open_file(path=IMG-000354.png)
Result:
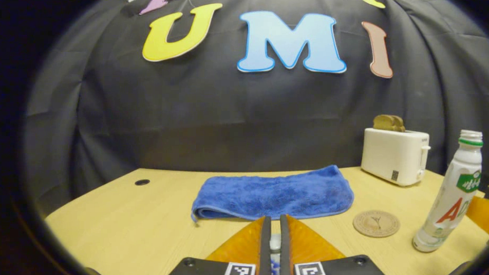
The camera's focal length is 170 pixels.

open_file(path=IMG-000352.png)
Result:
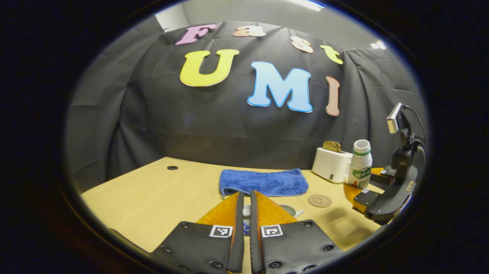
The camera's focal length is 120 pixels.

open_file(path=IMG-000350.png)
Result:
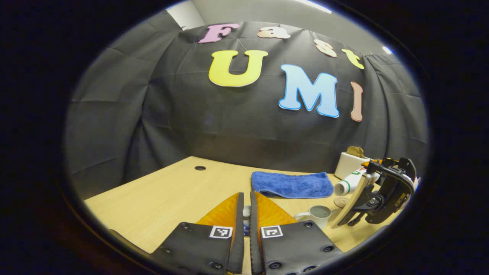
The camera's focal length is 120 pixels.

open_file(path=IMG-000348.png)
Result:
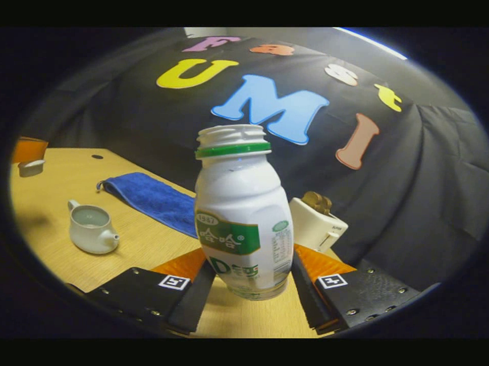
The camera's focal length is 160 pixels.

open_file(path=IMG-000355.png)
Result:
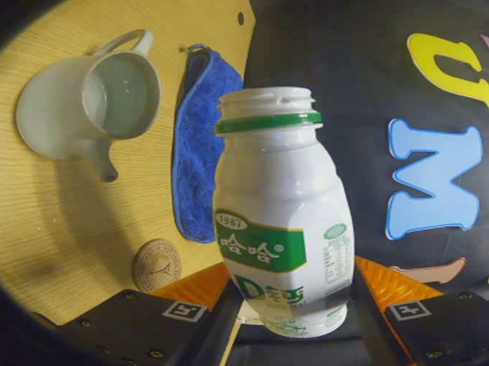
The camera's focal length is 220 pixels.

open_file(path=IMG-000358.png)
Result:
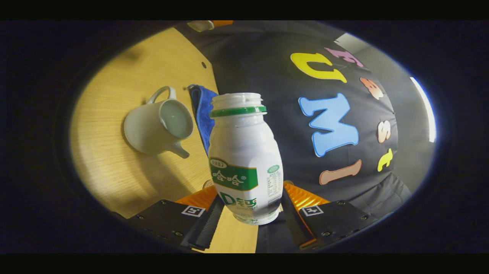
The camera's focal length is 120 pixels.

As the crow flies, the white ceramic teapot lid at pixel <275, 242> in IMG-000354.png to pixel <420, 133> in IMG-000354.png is 52.9 cm.
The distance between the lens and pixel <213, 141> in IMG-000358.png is 8.1 cm.
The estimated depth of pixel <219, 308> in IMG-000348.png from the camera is 13.1 cm.
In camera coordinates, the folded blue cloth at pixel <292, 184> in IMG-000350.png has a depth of 45.4 cm.
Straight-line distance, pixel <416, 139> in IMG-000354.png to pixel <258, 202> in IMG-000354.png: 44.3 cm.
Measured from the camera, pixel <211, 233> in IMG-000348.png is 7.9 cm away.
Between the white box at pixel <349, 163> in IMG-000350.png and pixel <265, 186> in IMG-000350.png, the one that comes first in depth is pixel <265, 186> in IMG-000350.png.
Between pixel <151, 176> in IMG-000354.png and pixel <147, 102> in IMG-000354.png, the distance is 33.7 cm.
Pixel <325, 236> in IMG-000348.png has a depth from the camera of 32.1 cm.
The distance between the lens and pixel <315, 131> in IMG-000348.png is 46.6 cm.
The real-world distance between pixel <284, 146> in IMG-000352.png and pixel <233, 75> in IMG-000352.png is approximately 57.2 cm.
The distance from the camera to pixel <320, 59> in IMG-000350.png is 57.1 cm.
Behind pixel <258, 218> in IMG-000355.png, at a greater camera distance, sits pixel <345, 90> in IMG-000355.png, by 36.2 cm.
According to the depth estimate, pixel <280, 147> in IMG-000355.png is 7.3 cm from the camera.
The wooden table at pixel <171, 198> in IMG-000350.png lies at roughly 28.8 cm from the camera.
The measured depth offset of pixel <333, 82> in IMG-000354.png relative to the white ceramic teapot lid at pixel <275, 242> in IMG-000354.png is 44.4 cm.
